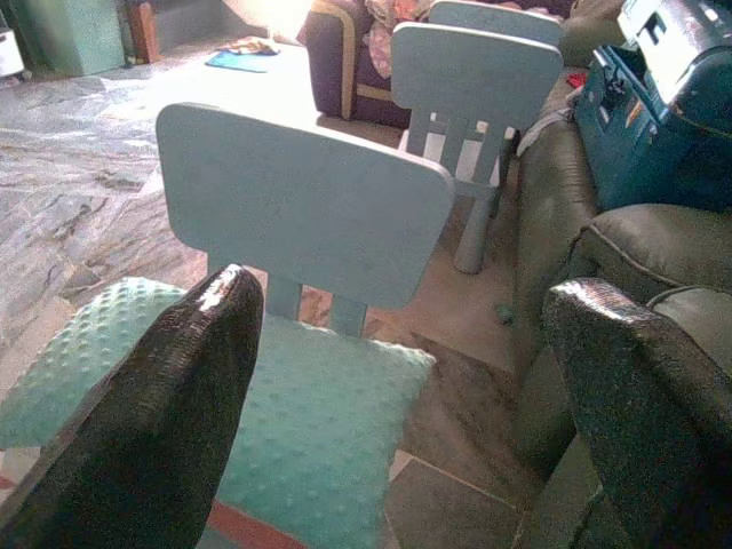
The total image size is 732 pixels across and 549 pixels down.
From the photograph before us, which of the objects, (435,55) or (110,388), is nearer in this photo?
(110,388)

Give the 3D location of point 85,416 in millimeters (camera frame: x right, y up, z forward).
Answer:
(-36, -19, 59)

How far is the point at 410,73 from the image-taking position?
3.499ft

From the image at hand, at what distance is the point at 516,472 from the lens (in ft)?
3.05

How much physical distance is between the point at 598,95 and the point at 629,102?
210mm

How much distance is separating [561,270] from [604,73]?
0.50 metres

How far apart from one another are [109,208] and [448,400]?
1176 millimetres

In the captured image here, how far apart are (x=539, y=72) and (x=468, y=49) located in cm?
16.0

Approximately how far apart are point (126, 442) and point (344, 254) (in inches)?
20.27

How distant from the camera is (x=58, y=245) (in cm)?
130.8

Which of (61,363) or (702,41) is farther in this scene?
(702,41)

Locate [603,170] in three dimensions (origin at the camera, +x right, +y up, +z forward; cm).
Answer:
(42.6, 17.2, 85.3)

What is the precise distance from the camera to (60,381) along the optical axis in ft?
1.56

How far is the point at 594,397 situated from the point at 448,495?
0.90m

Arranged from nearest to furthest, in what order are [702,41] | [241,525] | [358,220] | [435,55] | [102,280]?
[241,525] < [358,220] < [702,41] < [435,55] < [102,280]

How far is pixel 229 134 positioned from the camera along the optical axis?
1.796 feet

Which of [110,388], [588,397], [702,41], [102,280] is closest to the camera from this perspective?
[110,388]

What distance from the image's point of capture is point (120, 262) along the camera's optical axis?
127.9cm

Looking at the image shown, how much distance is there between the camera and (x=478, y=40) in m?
0.99

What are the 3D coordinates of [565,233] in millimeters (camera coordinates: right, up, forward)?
(340, 55, 812)

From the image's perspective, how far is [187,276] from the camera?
126.6 cm

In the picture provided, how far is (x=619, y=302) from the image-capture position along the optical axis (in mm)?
83

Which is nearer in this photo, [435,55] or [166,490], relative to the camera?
[166,490]
